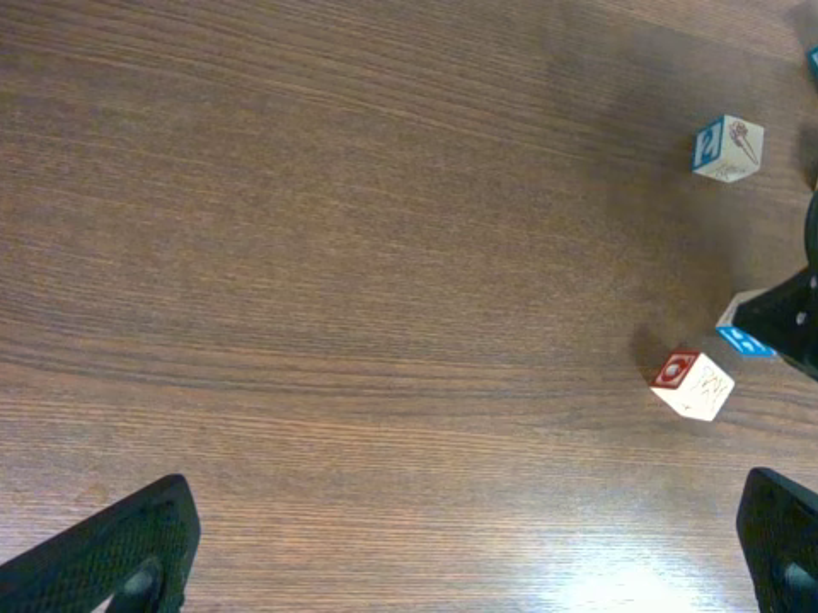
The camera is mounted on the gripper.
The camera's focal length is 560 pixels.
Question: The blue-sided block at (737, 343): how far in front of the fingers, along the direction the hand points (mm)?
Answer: 246

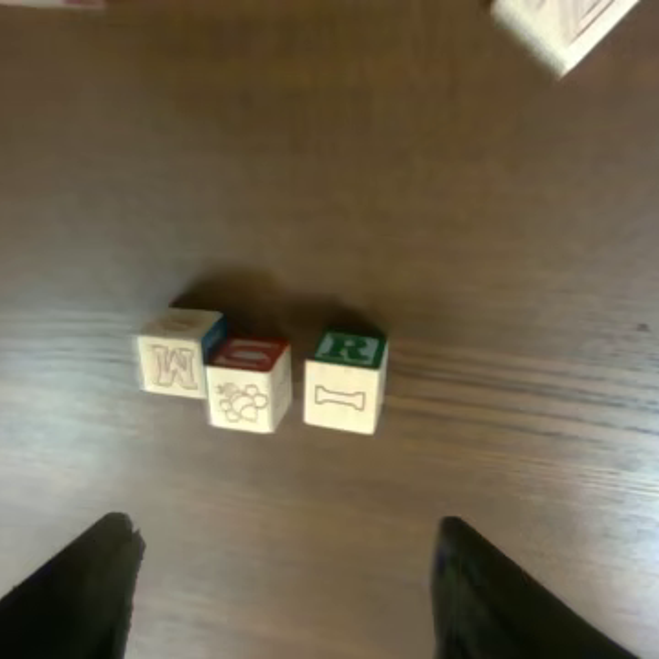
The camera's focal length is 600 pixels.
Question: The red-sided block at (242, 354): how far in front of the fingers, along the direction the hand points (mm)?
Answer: 158

